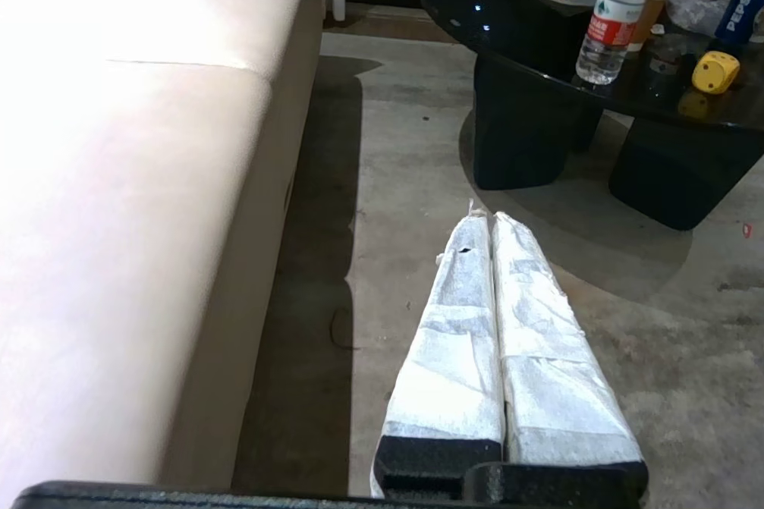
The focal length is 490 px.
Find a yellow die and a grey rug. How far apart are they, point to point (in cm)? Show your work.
Yellow die: pixel (716, 71), depth ≈ 74.7 cm
Grey rug: pixel (740, 325), depth ≈ 101.6 cm
Gap in the image plane ≈ 47.4 cm
Depth gap = 101.6 - 74.7 = 26.9 cm
Distance = sqrt(gap in the image plane^2 + depth gap^2) = sqrt(47.4^2 + 26.9^2) = 54.5 cm
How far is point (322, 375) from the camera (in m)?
0.828
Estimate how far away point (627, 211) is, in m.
1.250
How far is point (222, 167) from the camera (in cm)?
50.6
